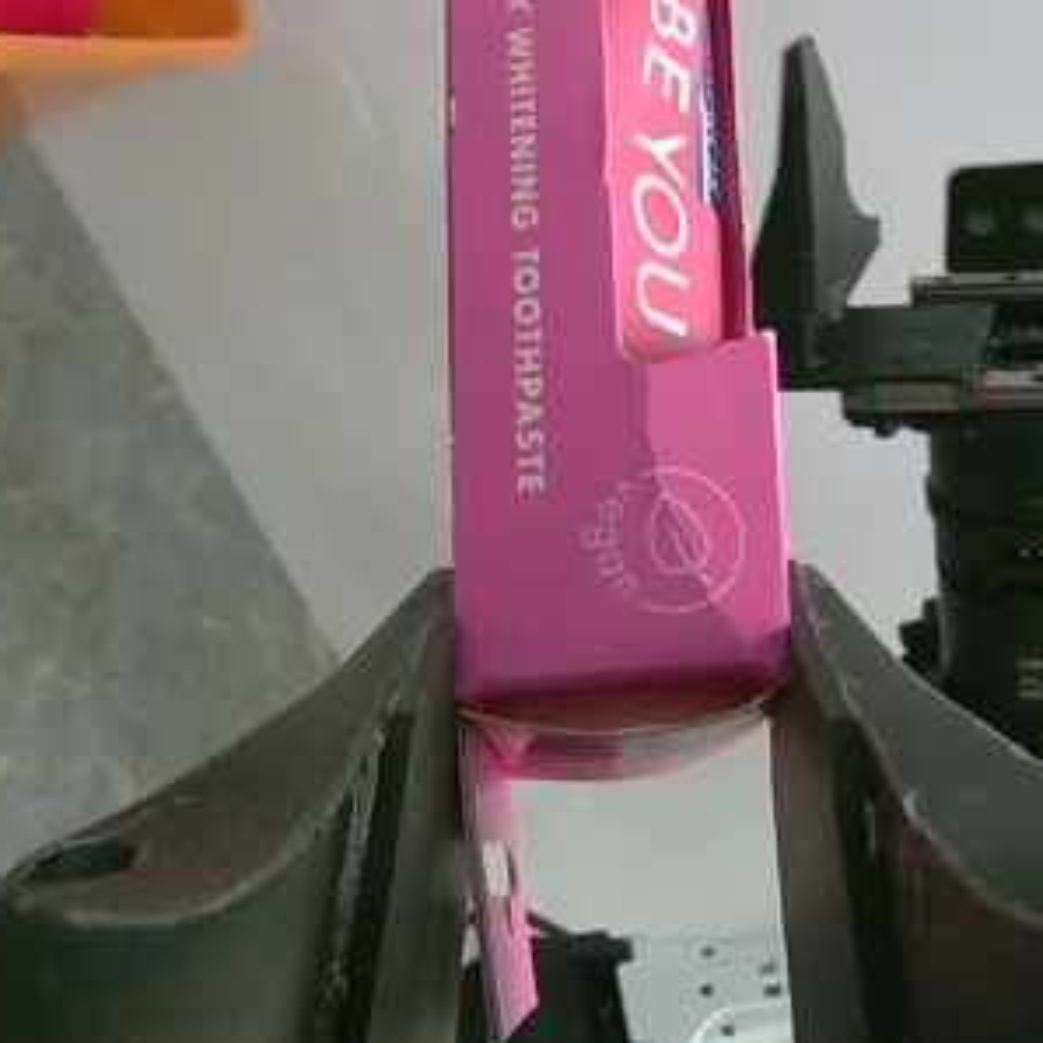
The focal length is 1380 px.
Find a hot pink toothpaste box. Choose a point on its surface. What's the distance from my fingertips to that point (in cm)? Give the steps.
Where the fingertips would meet: pixel (627, 597), depth ~ 14.9 cm
Hot pink toothpaste box: pixel (617, 491), depth ~ 13.3 cm
Forward = object depth - fingertip depth = 13.3 - 14.9 = -1.6 cm
Right of the fingertips ~ -0.1 cm
Down from the fingertips ~ -1.2 cm
Straight-line distance = sqrt(forward**2 + right**2 + down**2) = sqrt((-1.6)**2 + (-0.1)**2 + (-1.2)**2) = 2.0 cm
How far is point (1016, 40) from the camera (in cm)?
75.5
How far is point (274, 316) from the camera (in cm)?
80.3
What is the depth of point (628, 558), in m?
0.131
